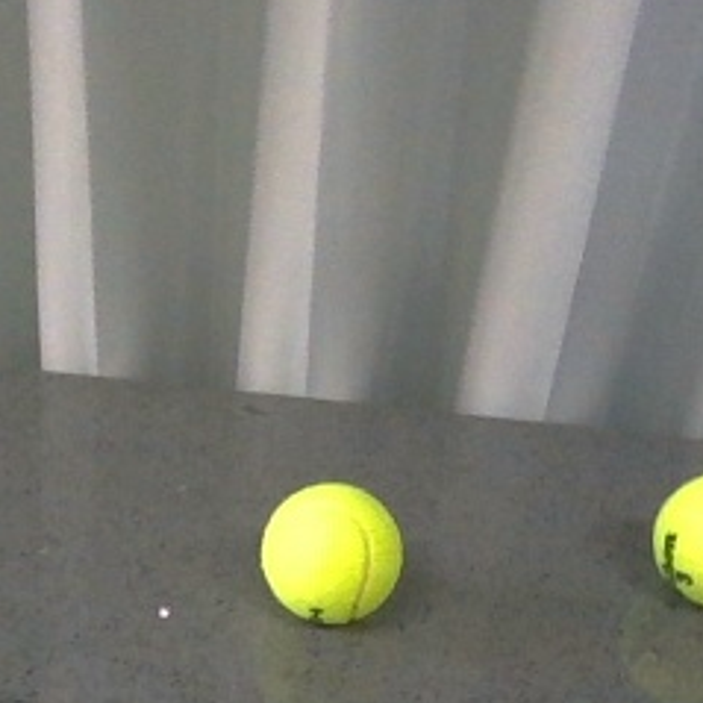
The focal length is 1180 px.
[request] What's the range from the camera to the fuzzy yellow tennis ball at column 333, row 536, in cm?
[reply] 53.7 centimetres
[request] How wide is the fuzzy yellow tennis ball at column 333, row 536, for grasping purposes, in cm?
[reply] 6.6 centimetres
